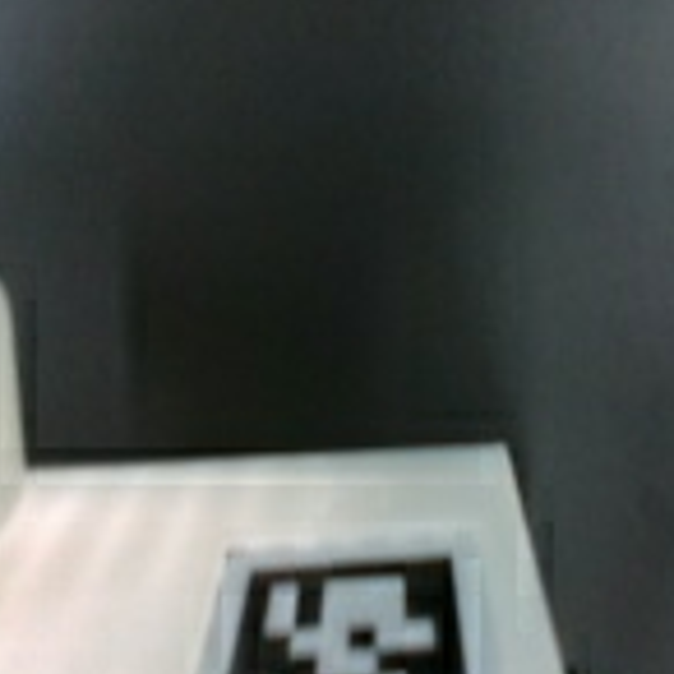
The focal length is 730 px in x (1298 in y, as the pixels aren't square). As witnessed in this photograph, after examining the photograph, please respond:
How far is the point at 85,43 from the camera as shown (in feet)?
0.28

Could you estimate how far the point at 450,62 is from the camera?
3.20 inches

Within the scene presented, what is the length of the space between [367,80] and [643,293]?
36 mm

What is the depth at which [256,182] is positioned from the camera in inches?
3.33

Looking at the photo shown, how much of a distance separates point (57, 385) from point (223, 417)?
19mm

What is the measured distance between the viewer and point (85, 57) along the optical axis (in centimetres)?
8.4

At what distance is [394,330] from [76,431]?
1.51 inches

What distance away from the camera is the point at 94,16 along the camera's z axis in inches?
3.28

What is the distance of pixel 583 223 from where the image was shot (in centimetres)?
8.3

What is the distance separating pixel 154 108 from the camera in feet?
0.28

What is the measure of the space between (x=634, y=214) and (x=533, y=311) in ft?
0.04

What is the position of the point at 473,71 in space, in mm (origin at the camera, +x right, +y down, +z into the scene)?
(15, -17, 81)

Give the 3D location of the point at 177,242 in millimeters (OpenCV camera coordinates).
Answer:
(-18, -6, 86)

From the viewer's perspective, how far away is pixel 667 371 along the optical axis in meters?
0.09

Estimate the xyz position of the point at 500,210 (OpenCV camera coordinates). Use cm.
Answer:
(1.9, -0.8, 8.3)

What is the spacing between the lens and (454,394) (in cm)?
8.7
